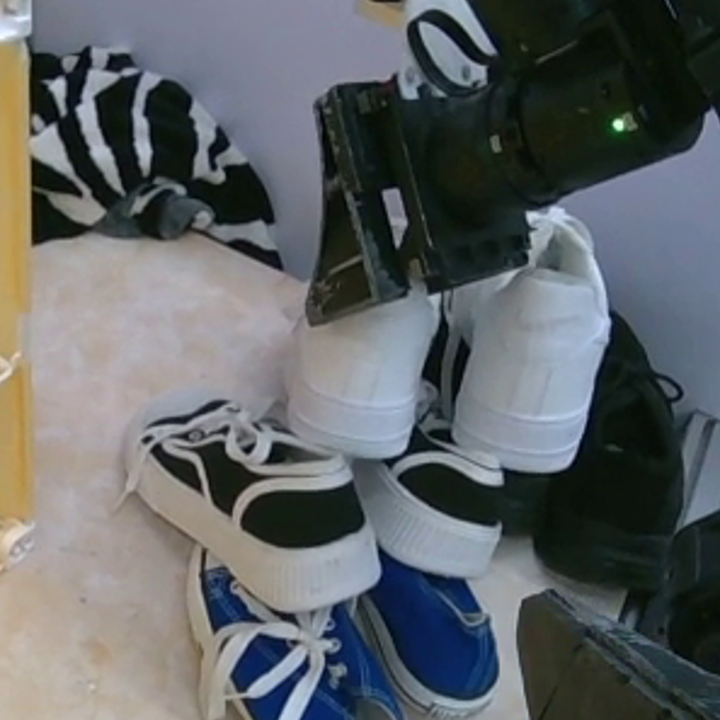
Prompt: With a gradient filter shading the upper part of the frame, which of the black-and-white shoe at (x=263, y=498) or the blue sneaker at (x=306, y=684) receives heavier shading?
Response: The black-and-white shoe

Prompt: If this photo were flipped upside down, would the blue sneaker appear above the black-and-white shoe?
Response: Yes

